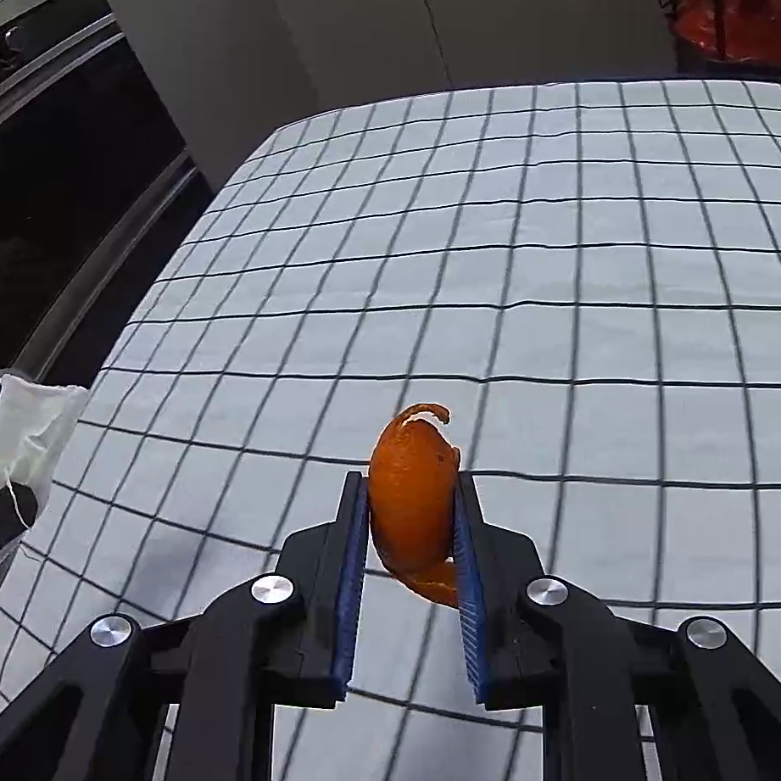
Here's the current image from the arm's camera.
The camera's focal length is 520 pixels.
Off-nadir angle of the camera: 42°
